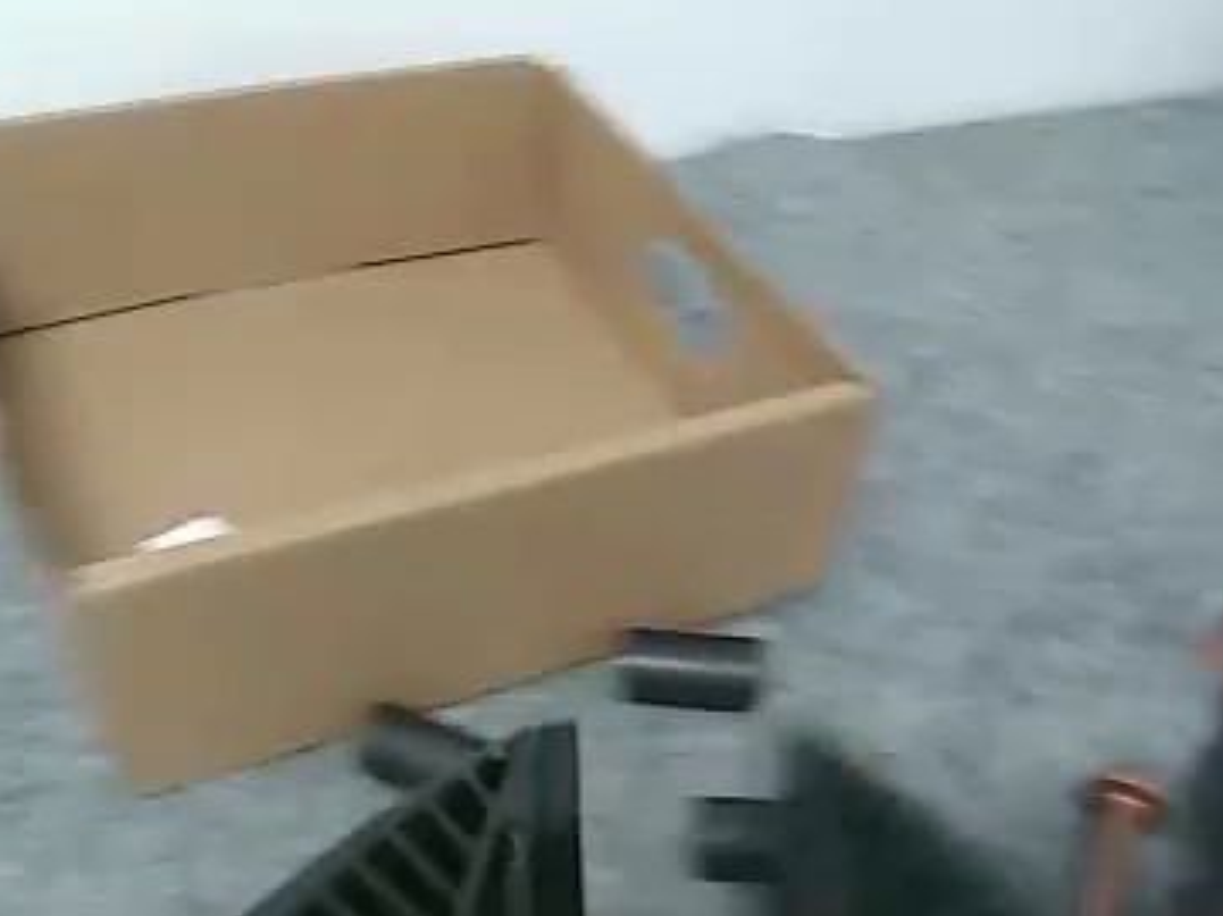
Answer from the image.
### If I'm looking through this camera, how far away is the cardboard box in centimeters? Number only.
48.1

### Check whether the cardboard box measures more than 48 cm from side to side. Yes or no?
No.

